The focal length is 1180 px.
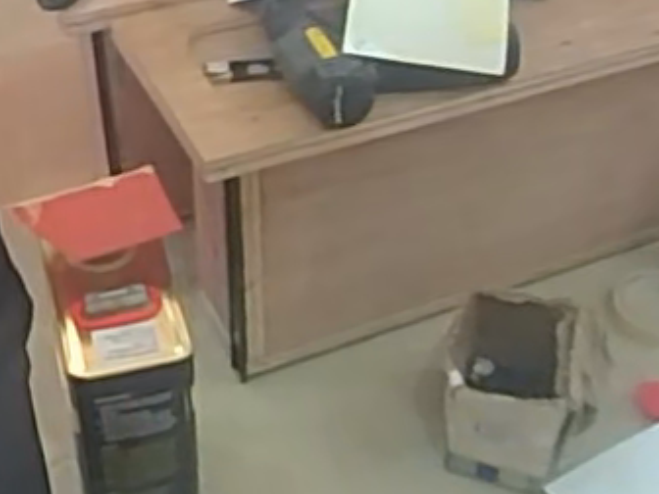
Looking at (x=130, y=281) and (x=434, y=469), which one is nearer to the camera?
(x=130, y=281)

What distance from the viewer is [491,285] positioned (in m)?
1.098

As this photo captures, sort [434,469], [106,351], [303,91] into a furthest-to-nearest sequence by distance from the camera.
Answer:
[434,469]
[303,91]
[106,351]

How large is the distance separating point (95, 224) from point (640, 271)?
58.3cm

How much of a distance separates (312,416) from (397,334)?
109 mm

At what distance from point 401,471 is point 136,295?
32.1cm

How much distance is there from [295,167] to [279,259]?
0.101 metres

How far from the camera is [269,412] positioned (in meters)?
1.068

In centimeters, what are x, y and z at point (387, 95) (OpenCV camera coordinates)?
(4.7, -12.2, 94.6)

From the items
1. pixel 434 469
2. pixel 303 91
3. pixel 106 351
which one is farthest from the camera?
pixel 434 469

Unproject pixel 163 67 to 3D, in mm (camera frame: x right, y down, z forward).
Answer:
(-140, -151, 990)

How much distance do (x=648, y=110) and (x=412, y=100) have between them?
0.234 m

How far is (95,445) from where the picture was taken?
0.825 metres

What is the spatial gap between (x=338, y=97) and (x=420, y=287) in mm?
265

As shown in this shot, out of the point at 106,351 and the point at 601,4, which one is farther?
the point at 601,4

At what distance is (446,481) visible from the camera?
3.369 feet

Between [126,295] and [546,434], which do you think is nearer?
[126,295]

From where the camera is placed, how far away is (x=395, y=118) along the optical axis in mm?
958

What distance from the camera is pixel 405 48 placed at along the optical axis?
0.923 metres

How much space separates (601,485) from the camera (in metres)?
1.027

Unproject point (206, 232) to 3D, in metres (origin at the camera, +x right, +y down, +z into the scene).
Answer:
(-0.113, -0.014, 1.093)

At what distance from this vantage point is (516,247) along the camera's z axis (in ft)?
3.614

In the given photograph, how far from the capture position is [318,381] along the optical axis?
1.078 meters
